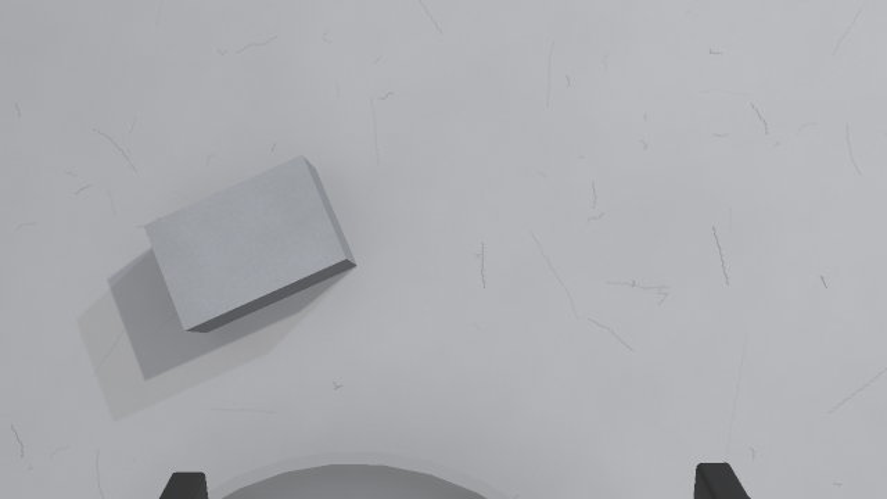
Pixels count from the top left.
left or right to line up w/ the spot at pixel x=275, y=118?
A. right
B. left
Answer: B
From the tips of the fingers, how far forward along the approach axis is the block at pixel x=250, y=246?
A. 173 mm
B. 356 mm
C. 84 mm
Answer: C
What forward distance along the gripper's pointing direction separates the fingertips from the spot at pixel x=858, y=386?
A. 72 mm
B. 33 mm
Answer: A
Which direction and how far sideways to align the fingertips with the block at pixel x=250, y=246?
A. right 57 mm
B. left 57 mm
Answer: B
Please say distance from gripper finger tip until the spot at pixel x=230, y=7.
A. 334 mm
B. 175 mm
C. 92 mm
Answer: B
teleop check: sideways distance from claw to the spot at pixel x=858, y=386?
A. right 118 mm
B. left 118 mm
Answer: A
